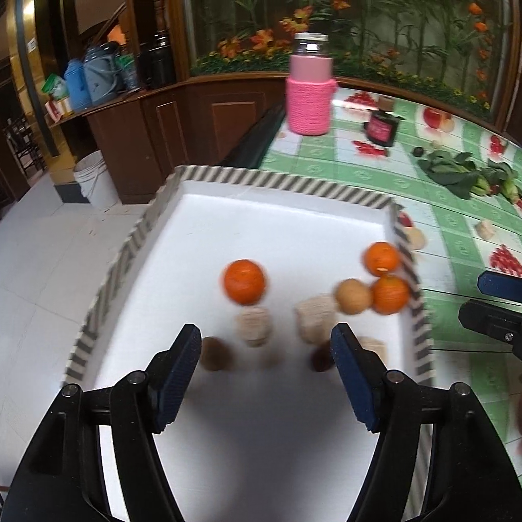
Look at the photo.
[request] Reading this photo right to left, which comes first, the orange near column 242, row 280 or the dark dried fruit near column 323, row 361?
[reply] the dark dried fruit
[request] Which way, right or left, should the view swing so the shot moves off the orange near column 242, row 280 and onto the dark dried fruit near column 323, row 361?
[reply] right
